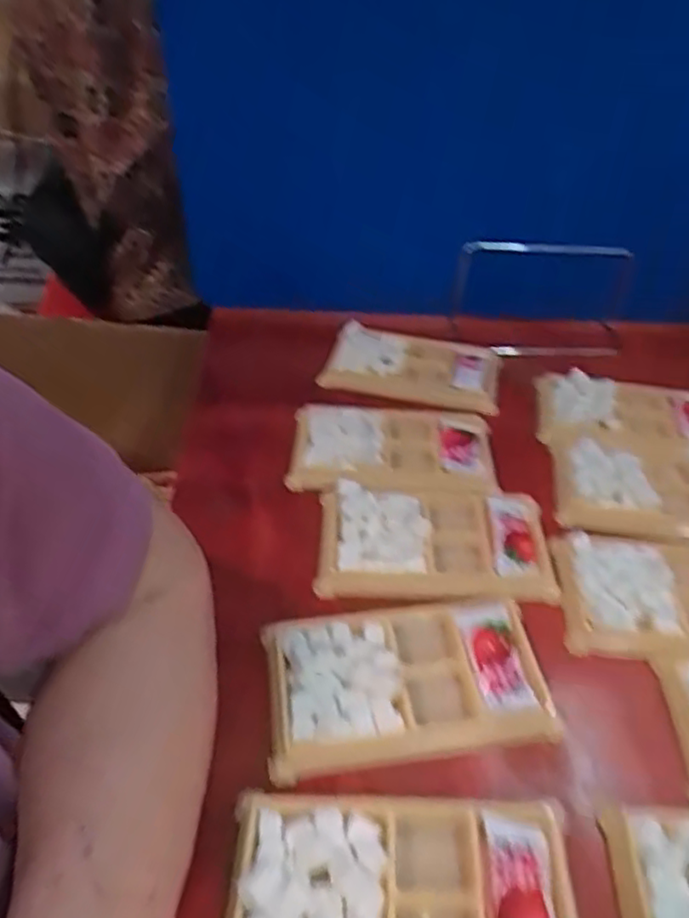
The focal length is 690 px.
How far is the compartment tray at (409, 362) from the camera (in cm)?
55.1
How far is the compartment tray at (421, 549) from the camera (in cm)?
40.7
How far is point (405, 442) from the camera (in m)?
0.465
